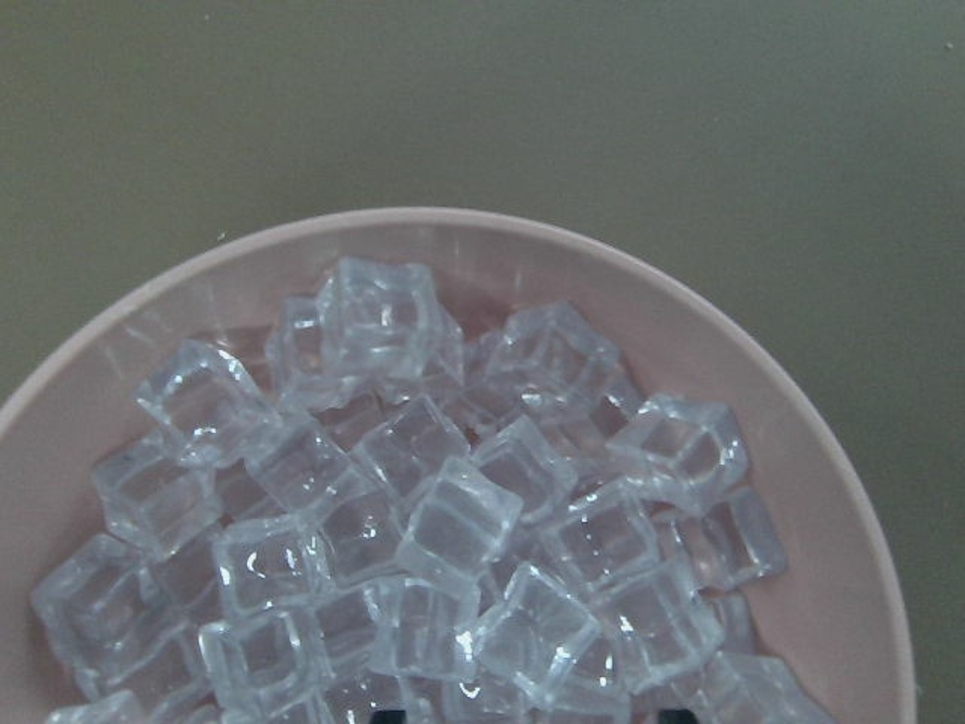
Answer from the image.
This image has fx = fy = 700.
Would the ice near <460, 527> go between two walls 0.48 inches apart? Answer: No
